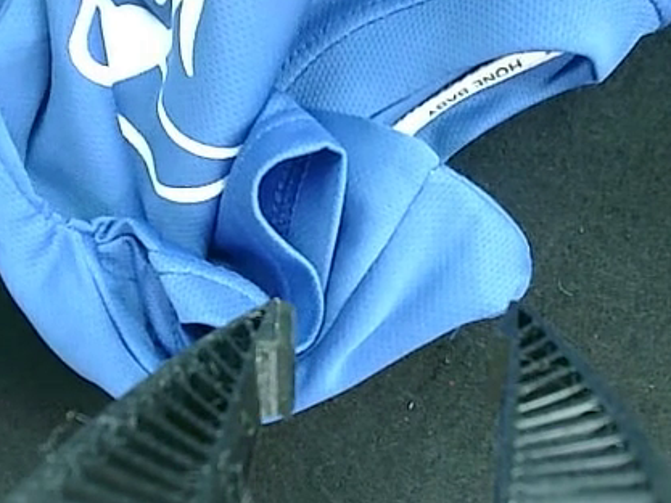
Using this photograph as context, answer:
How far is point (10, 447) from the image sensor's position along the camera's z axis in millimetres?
223

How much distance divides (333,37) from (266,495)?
0.467 feet

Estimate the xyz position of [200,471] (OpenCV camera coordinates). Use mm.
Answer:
(-17, 28, 95)

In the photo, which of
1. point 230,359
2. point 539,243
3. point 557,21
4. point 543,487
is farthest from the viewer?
point 539,243

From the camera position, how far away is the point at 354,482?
231 mm

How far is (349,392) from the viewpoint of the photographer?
22.3cm

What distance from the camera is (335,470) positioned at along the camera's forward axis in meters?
0.230

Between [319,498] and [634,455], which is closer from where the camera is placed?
[634,455]

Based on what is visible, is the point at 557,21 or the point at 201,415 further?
the point at 557,21

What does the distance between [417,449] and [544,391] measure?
13.2 centimetres

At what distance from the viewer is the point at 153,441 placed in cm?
9.7

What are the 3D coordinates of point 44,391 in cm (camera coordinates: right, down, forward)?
(-8.7, 4.2, 21.9)

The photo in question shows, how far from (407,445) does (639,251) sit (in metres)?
0.091

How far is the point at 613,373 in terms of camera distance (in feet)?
0.754

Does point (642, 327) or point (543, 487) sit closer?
point (543, 487)

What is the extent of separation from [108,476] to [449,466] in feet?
0.527

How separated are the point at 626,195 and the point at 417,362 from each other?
78 mm

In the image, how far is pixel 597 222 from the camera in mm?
216

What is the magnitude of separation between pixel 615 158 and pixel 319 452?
0.406 ft

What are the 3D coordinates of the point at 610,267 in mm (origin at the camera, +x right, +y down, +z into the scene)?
(81, 5, 220)

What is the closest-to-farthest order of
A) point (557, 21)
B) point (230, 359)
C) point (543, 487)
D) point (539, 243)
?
point (543, 487) → point (230, 359) → point (557, 21) → point (539, 243)

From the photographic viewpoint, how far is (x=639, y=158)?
212 mm

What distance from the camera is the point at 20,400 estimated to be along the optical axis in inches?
8.64
